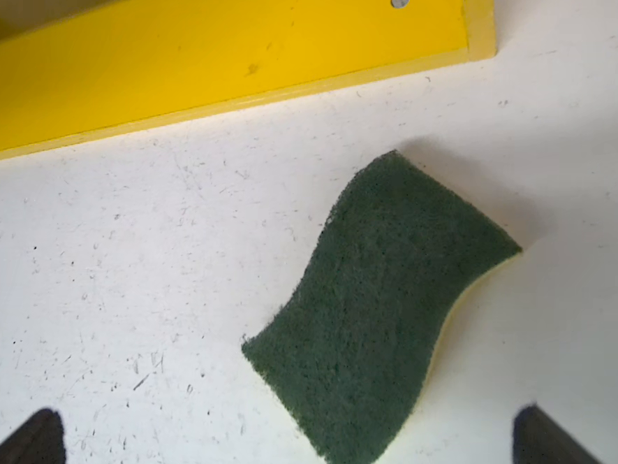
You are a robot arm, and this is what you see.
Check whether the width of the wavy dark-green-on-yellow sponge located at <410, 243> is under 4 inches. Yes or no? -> yes
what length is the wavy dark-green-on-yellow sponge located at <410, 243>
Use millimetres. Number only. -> 110
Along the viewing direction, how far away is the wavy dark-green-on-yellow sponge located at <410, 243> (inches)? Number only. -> 7.7
